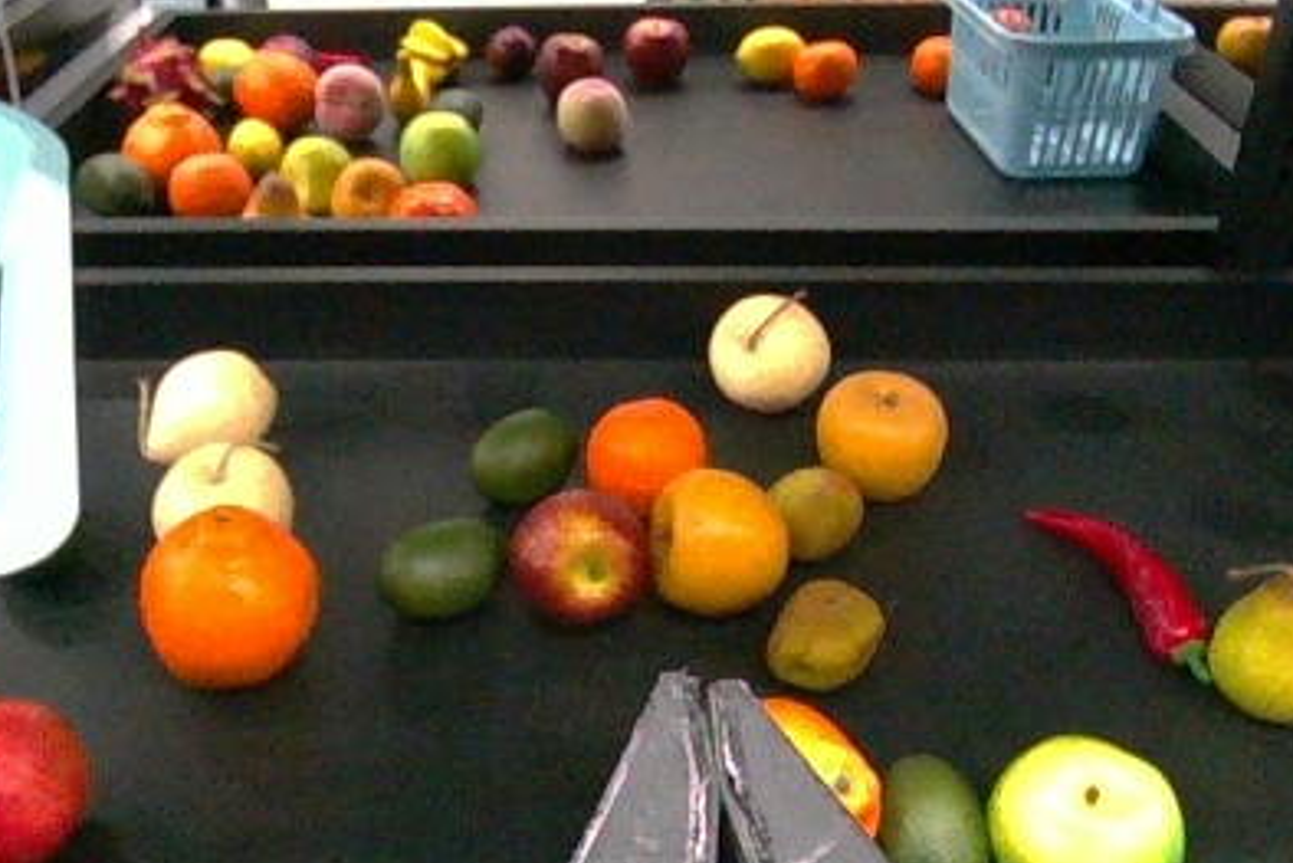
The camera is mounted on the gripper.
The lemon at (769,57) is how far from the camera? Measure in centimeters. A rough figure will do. It's roughly 168 centimeters from the lens.
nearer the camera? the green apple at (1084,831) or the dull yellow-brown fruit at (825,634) The green apple is nearer the lens.
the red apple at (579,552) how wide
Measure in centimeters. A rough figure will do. Just about 8 centimeters.
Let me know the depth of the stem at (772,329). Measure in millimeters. 951 millimeters.
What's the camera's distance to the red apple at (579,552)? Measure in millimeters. 742 millimeters, roughly.
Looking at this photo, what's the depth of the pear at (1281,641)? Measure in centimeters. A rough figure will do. Close to 68 centimeters.
